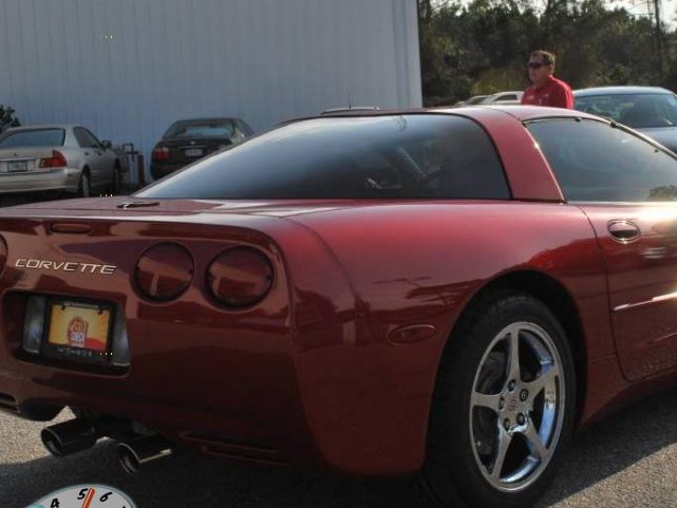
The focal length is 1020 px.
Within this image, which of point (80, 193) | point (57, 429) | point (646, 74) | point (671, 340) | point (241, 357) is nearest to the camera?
point (241, 357)

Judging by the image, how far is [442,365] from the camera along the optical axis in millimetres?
2866

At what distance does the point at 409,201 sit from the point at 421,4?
54768 millimetres

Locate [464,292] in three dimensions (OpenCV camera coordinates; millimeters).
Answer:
(353, 107, 2847)

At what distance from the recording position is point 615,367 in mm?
3445

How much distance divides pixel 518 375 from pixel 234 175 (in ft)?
4.00

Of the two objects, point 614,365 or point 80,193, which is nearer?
point 614,365

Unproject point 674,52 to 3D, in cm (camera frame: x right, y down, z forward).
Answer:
(2080, -1248, 6142)

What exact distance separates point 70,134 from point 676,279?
1415cm

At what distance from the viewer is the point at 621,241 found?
3.46 m

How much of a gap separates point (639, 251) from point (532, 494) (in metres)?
0.96

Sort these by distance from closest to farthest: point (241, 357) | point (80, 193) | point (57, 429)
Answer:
point (241, 357), point (57, 429), point (80, 193)

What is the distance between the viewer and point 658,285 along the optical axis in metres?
3.57

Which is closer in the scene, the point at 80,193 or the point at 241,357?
the point at 241,357

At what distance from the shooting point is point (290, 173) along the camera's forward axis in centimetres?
346

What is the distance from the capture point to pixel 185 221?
2850 mm

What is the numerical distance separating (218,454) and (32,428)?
5.86 ft

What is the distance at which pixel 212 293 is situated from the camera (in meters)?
2.67

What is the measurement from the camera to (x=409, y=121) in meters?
3.69

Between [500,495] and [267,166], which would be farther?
[267,166]

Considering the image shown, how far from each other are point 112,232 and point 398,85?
17.6 metres

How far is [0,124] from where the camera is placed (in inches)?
763

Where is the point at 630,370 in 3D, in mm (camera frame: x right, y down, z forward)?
(1018, 406, 3521)
